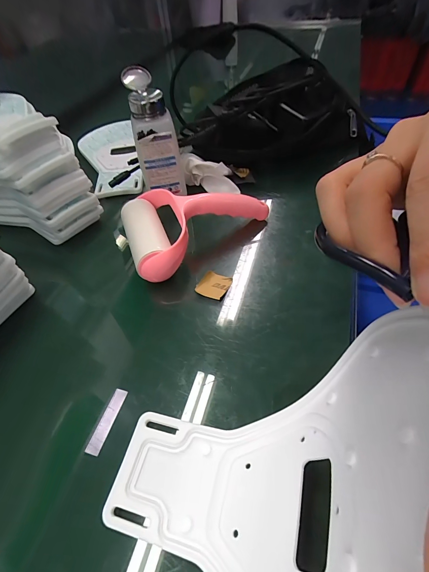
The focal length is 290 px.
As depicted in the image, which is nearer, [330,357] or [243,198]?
[330,357]

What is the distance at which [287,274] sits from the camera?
0.313 metres

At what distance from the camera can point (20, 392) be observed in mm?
741

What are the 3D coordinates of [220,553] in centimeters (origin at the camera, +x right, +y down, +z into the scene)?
(0.4, 15.6, 17.0)

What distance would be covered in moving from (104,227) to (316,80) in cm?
37.1

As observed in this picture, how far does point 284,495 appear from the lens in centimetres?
17.4

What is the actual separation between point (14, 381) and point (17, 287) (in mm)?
592

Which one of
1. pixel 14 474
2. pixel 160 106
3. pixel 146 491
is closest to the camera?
pixel 146 491

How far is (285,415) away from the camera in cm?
20.6

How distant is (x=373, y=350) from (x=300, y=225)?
0.229 metres

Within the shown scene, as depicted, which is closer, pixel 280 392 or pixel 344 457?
pixel 344 457

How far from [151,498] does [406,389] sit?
17.5cm

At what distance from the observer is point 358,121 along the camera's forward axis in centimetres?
46.0

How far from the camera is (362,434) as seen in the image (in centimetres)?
14.2

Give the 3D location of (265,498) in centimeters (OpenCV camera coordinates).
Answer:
(3.2, 13.2, 18.0)

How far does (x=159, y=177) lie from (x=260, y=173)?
16.7cm

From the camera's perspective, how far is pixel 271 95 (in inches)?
16.39

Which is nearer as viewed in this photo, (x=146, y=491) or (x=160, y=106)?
(x=146, y=491)

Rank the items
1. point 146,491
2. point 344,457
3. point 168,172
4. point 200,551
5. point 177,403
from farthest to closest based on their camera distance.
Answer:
point 177,403 > point 168,172 > point 146,491 > point 200,551 > point 344,457

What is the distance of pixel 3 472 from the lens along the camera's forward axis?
681 millimetres

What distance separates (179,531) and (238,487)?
0.044 meters

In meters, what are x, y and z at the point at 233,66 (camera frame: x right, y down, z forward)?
(0.073, -0.820, 1.087)

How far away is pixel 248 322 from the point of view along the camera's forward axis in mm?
278
